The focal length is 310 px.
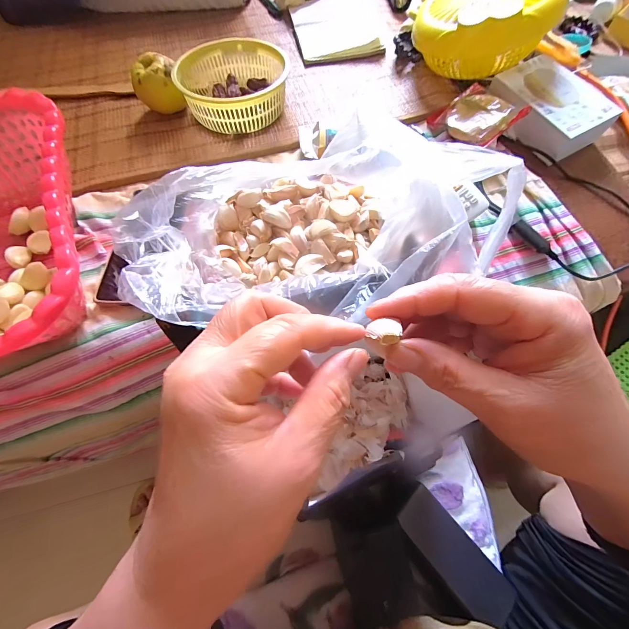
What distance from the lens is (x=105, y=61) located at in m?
0.53

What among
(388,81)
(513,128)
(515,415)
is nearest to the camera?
(515,415)

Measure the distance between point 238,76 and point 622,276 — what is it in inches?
22.82

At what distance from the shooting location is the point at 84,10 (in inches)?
23.92

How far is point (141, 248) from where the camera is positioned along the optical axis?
0.907 feet

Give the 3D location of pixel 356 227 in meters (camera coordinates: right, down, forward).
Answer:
(0.047, -0.098, 0.345)

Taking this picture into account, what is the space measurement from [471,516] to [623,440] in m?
0.27

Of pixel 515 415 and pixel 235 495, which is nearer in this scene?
pixel 235 495

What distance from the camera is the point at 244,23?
1.876 feet

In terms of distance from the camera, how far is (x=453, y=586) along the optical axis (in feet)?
0.90

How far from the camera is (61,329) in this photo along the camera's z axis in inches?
11.08

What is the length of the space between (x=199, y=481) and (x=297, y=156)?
1.329ft

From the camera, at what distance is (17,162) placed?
1.195 feet

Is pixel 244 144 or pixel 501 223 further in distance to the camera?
pixel 244 144

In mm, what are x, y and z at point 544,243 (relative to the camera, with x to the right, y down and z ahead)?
(259, -81, 347)

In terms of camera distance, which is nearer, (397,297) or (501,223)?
(397,297)

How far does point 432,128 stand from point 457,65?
9.0 cm

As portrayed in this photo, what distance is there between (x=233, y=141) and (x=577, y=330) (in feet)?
1.47

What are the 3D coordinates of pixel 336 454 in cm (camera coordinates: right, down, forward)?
(2.1, 13.3, 29.3)

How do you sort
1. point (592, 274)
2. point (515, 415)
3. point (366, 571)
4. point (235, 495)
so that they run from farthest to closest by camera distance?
point (592, 274), point (366, 571), point (515, 415), point (235, 495)

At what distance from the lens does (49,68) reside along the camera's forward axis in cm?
52.4

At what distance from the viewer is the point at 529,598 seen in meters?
0.30

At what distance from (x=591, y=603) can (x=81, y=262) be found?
1.936 feet
